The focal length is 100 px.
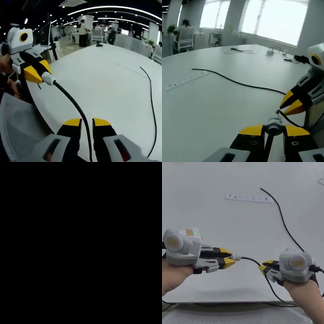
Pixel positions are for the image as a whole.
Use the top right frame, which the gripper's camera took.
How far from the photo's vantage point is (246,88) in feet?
1.733

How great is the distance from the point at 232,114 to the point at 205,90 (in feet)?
0.625

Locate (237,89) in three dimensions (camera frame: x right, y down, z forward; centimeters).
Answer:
(-3.0, 4.3, 51.3)

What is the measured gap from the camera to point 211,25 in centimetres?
359.3

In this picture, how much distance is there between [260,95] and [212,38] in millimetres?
3372

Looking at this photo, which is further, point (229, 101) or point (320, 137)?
point (229, 101)

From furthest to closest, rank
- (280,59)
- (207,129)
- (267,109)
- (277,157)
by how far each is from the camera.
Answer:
(280,59) → (267,109) → (207,129) → (277,157)

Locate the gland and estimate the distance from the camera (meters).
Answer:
(275, 123), 0.105 meters

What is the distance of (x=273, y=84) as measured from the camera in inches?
24.11

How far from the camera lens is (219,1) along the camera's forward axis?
3.085 m

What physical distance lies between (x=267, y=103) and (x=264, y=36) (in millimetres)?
2419

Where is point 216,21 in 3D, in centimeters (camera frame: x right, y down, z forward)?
(-117.4, -219.7, 338.8)

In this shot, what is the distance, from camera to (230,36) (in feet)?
5.844

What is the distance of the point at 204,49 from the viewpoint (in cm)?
115.3

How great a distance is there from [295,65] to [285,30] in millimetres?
1410

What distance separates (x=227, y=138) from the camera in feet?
0.895

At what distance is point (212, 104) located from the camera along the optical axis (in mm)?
394

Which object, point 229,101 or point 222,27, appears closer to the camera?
point 229,101
